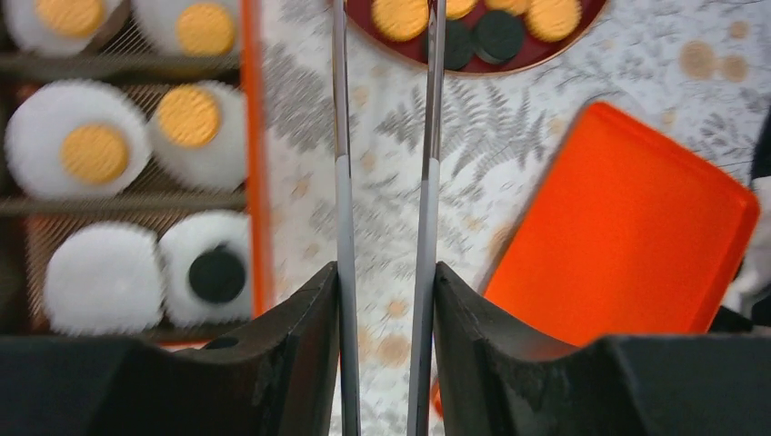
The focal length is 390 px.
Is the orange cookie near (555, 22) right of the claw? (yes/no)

yes

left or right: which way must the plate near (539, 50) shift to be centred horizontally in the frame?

left

